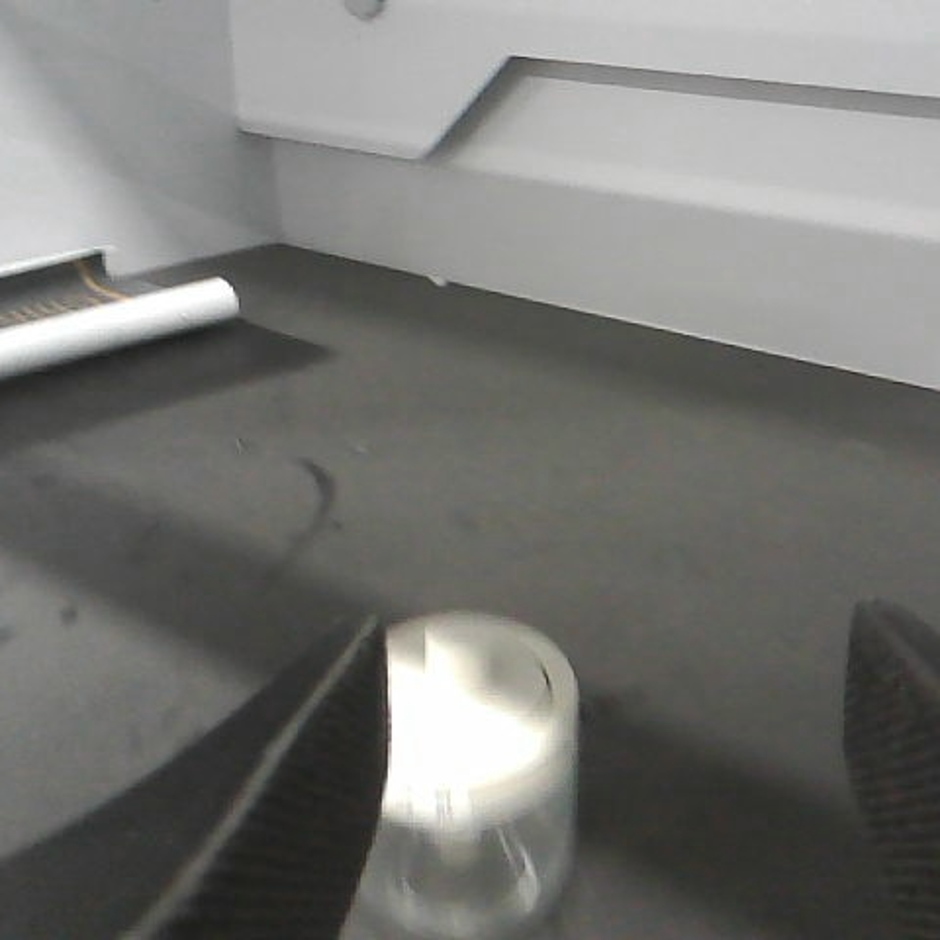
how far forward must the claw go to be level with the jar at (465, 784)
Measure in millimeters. 139 millimeters
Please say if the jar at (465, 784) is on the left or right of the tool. Left
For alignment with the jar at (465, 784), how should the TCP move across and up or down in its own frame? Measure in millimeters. 43 millimeters to the left / 135 millimeters down
